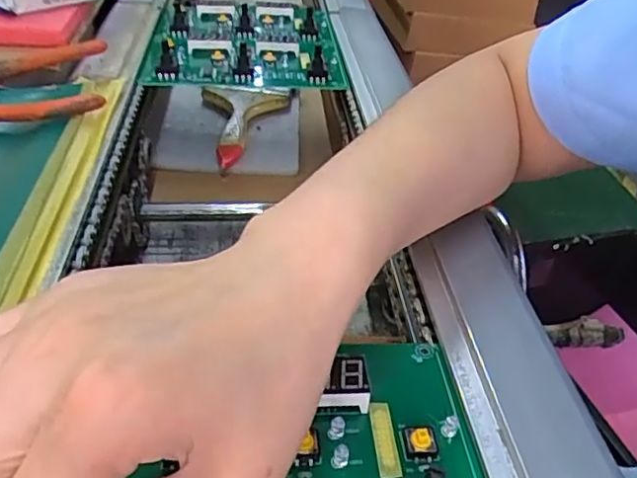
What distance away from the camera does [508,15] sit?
1217mm

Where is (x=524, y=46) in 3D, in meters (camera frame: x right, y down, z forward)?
(0.109, -0.102, 0.321)

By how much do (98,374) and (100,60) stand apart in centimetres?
40.3

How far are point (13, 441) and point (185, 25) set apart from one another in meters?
0.510

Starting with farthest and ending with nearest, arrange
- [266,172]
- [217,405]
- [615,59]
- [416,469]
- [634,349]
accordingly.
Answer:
[634,349], [266,172], [615,59], [416,469], [217,405]

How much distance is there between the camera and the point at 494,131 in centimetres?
28.1

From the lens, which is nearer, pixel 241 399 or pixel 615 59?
pixel 241 399

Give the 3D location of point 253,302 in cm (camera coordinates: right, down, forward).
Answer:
(-1.8, 1.8, 17.0)

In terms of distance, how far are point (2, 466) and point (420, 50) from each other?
3.617 feet

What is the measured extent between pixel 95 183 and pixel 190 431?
0.810 ft

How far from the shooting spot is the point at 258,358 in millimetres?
161

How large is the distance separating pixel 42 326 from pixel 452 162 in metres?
0.174

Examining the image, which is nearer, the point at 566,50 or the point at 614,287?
the point at 566,50

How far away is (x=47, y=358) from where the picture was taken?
5.85 inches

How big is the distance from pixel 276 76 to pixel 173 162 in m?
0.134

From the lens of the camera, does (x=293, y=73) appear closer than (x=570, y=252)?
Yes

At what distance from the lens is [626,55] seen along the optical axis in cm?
25.0

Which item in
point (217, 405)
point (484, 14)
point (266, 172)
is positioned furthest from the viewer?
point (484, 14)

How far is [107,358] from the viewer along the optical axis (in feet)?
0.462

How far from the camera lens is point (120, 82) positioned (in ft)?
1.478

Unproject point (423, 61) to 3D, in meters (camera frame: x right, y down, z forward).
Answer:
(0.197, -0.334, 1.142)

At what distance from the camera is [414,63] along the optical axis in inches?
44.64

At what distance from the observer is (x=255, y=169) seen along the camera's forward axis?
0.574m
